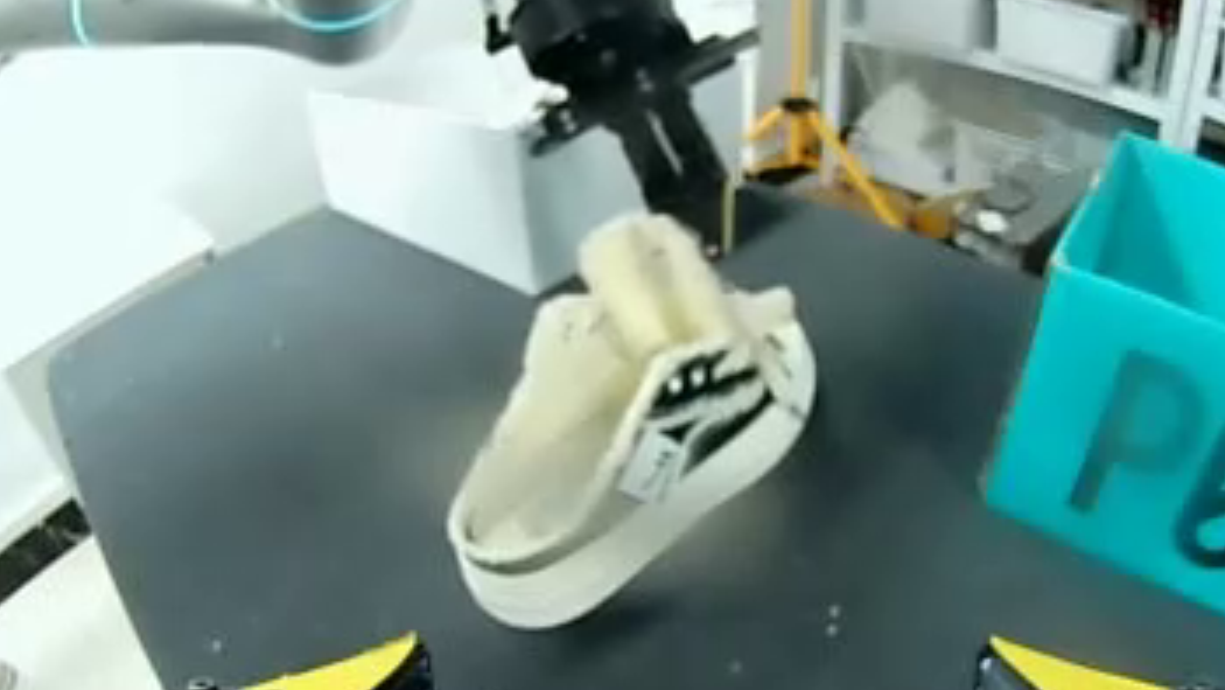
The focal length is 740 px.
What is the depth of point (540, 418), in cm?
36.6
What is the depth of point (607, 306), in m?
0.385
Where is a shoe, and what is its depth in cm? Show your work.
Position in the image: (663, 390)
Opposite edges: (516, 626), (722, 285)
Span in the image = √((722 - 516)² + (626 - 285)²) = 398 px
Real span ≈ 19.6 cm
Depth = focal length · real span / span in the image = 740 · 19.6 / 398 = 36.4 cm
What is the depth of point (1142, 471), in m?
0.323
